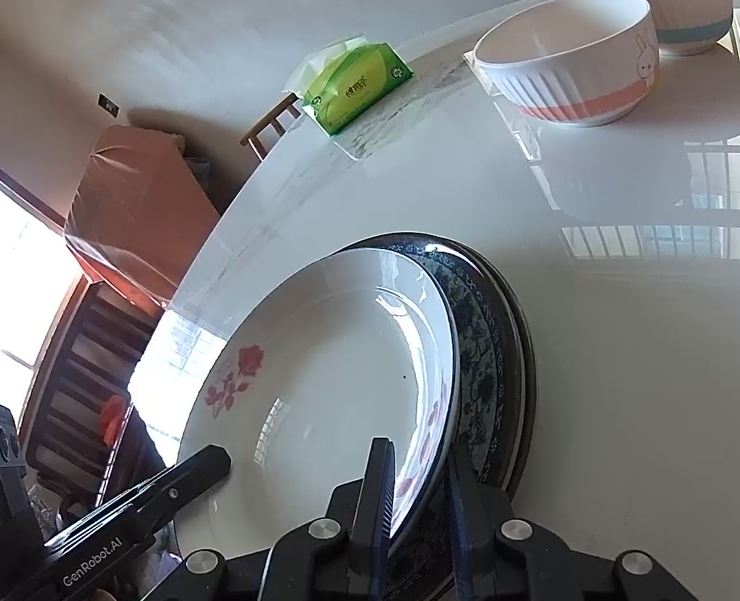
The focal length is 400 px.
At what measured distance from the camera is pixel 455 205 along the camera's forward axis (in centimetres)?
23.4

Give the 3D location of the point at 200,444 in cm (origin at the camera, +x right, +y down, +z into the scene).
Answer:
(-10.5, 8.3, 21.7)

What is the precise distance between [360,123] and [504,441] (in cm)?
43.0

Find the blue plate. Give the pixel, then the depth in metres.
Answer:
[484,351], 0.129 metres

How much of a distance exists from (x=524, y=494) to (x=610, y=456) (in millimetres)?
32

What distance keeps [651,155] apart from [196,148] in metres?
2.45

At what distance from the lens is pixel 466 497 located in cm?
8.0

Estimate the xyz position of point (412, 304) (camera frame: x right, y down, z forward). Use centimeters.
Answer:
(1.8, 0.1, 17.2)

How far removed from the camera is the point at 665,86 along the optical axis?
17.6 centimetres

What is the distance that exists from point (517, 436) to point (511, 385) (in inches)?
0.65

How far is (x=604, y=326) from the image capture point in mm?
132

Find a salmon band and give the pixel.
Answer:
[581, 108]

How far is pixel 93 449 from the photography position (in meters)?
1.97

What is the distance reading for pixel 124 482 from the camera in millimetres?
1835

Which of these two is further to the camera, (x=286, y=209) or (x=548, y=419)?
(x=286, y=209)

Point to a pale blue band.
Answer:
(695,33)

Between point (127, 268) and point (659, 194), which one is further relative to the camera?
point (127, 268)

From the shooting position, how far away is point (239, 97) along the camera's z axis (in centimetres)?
166.5

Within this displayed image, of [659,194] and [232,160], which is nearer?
[659,194]

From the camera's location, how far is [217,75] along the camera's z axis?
156.8cm
